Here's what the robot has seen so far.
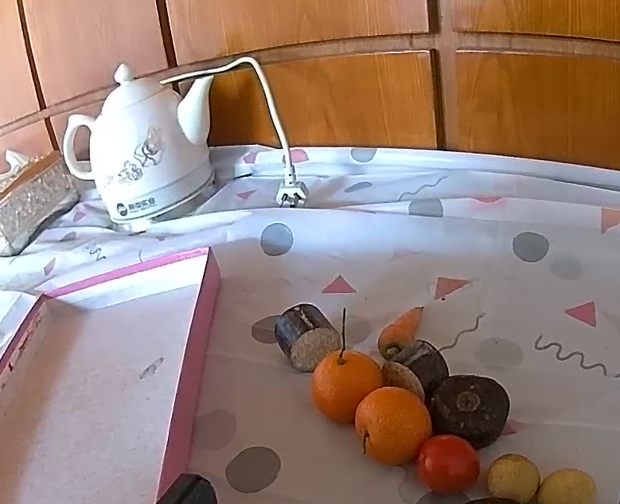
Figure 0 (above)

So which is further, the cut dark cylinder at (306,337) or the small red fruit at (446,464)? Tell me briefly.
That's the cut dark cylinder.
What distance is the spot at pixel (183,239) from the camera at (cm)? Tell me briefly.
I'd estimate 47.4 cm.
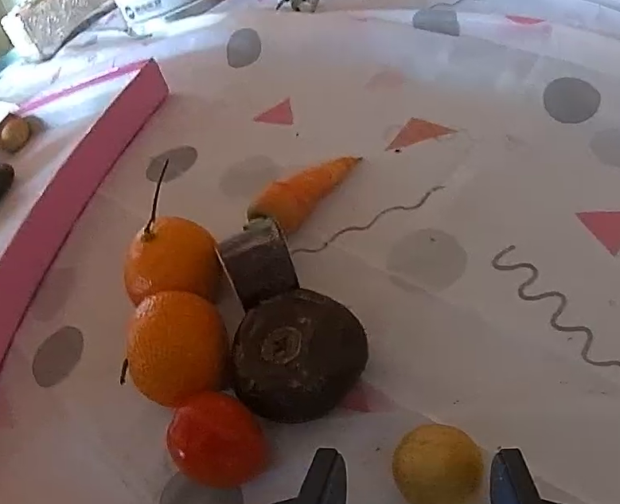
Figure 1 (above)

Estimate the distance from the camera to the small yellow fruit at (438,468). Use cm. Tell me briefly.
Roughly 11.5 cm from the viewpoint.
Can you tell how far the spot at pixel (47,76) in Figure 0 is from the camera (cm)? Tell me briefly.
Estimated at 80.1 cm.
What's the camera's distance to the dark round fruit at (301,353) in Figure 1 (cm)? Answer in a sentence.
The dark round fruit at (301,353) in Figure 1 sits about 14.7 cm away.
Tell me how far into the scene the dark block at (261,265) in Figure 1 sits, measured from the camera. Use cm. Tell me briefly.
Roughly 16.8 cm.
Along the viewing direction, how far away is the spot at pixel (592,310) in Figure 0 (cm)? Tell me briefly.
Depth: 30.5 cm.
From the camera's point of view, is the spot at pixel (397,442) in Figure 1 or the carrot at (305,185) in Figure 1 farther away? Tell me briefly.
I think the carrot at (305,185) in Figure 1.
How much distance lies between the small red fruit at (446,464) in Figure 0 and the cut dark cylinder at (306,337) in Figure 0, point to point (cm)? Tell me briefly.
Somewhere around 11.7 cm.
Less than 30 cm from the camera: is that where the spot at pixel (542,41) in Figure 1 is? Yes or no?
Yes
